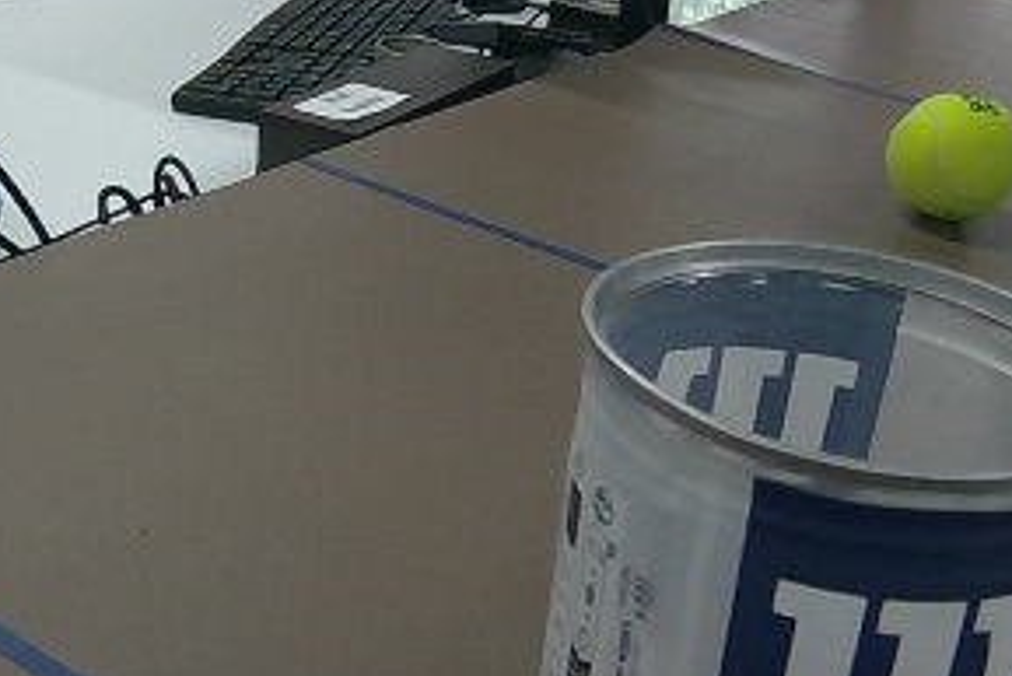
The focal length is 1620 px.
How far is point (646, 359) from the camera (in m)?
0.261
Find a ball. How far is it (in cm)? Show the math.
Pixel: (961, 145)
Edge pixels: (910, 203), (1004, 109)
Size in pixels = √((1004 − 910)² + (203 − 109)²) = 133 px
Actual size ≈ 6.7 cm
Depth = focal length × actual size / size in pixels = 1620 × 6.7 / 133 = 81.6 cm
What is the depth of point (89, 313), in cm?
71.9
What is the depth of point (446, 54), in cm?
125.8
